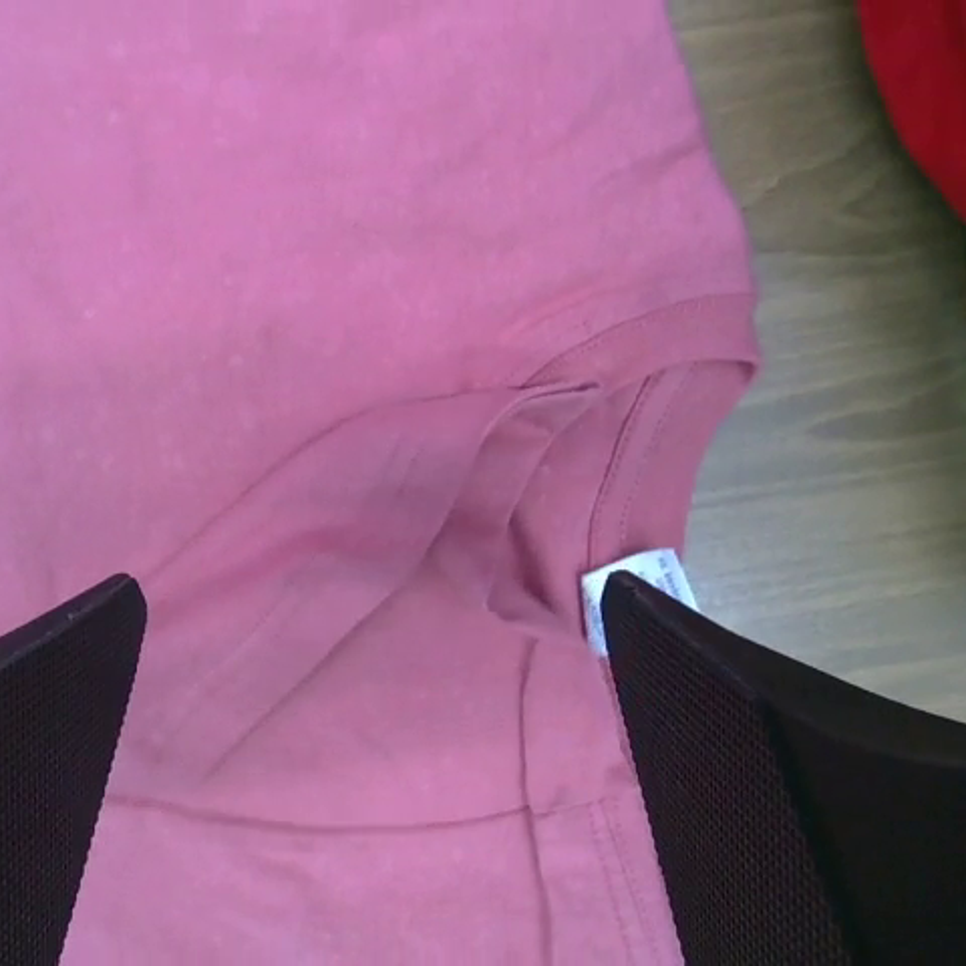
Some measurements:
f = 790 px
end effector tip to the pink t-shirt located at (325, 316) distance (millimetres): 109
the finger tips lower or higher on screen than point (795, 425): lower
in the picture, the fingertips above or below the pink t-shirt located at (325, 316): below
